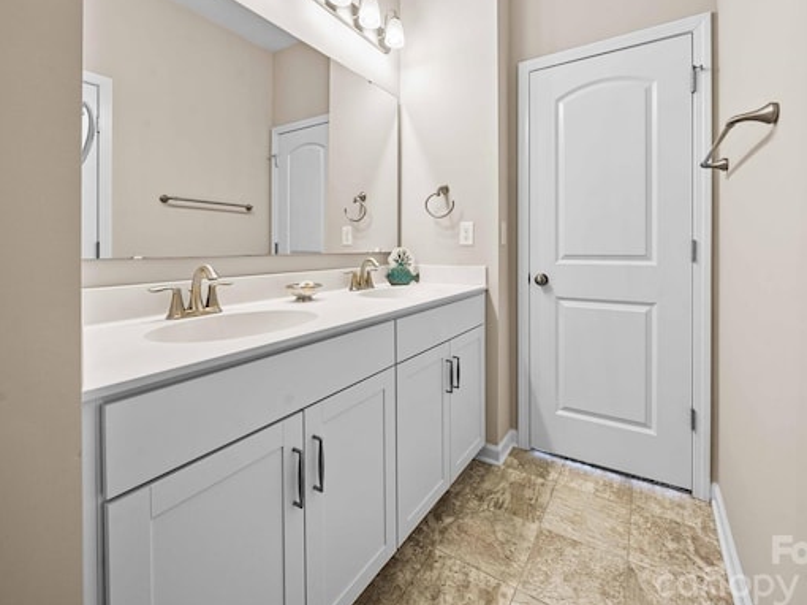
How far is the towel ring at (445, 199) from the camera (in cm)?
207.0
